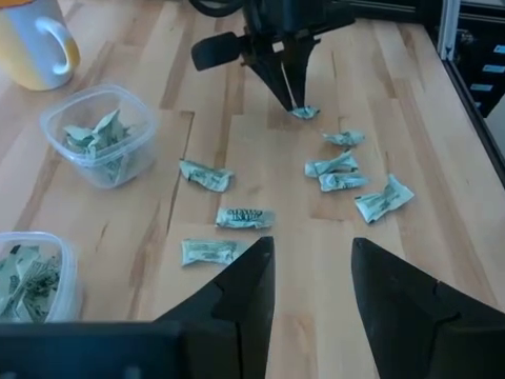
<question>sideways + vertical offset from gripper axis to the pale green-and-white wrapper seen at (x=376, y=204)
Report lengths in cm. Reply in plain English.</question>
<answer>To center the pale green-and-white wrapper seen at (x=376, y=204) on the tool axis, the gripper moves 8 cm to the right and 7 cm down.</answer>
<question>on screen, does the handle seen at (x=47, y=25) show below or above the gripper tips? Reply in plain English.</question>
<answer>The handle seen at (x=47, y=25) appears above the gripper tips in the photo.</answer>
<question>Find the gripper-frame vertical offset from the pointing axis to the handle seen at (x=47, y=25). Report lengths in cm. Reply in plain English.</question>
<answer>In the gripper's frame, the vertical correction needed to align with the handle seen at (x=47, y=25) is 10 cm up.</answer>
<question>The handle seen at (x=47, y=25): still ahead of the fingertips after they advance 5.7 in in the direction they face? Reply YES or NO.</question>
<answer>YES.</answer>
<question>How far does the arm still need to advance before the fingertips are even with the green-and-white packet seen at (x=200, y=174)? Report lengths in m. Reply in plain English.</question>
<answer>In the gripper's forward direction, the gap from the tips to the green-and-white packet seen at (x=200, y=174) measures 0.23 m.</answer>
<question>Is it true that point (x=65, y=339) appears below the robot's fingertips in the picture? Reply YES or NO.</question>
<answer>YES.</answer>
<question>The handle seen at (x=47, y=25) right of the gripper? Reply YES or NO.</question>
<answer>NO.</answer>
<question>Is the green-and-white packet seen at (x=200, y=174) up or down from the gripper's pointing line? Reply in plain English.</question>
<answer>For pointing at the green-and-white packet seen at (x=200, y=174), the required vertical shift in the gripper's frame is down.</answer>
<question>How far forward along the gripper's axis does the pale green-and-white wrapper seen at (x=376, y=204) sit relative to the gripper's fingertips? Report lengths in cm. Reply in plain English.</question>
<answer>The forward offset of the pale green-and-white wrapper seen at (x=376, y=204) from the gripper's fingertips along the gripper's axis is 22 cm.</answer>
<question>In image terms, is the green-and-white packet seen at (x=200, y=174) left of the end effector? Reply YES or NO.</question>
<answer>YES.</answer>
